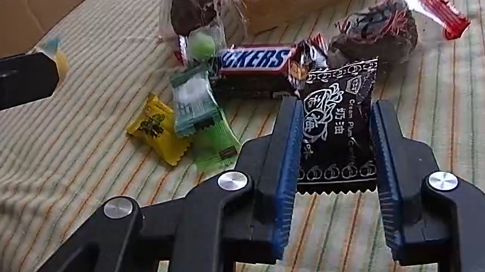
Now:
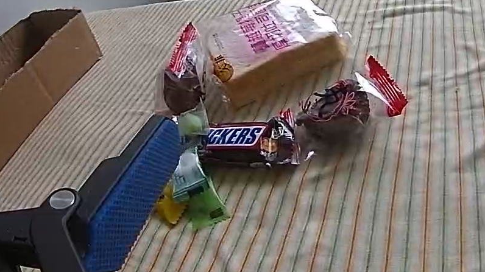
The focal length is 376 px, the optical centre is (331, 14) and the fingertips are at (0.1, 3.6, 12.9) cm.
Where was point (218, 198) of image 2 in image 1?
[231, 133]
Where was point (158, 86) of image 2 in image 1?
[163, 10]
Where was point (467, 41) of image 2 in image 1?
out of view
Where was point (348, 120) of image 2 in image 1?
[397, 43]
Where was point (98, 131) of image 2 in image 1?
[91, 58]
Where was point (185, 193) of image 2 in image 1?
[190, 126]
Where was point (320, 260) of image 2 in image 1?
[366, 213]
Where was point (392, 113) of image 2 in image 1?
[449, 37]
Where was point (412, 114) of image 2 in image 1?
[463, 46]
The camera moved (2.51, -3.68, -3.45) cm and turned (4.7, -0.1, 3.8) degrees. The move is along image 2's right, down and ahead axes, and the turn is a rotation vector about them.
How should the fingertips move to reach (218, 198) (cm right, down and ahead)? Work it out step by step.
In image 1: (231, 133)
Lens distortion: too large to triangulate
Estimated depth ~ 20.1 cm
Right of the camera ~ -6.9 cm
Down from the camera ~ 11.1 cm
Offset = (right, down, depth) - fingertips = (-6.9, 11.1, 20.1) - (0.1, 3.6, 12.9) = (-7.0, 7.5, 7.2) cm
Between the fingers? no
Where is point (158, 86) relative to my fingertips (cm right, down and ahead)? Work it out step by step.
In image 1: (163, 10)
Lens distortion: too large to triangulate
Estimated depth ~ 26.4 cm
Right of the camera ~ -13.4 cm
Down from the camera ~ 5.5 cm
Offset = (right, down, depth) - fingertips = (-13.4, 5.5, 26.4) - (0.1, 3.6, 12.9) = (-13.5, 1.9, 13.5) cm
Between the fingers? no
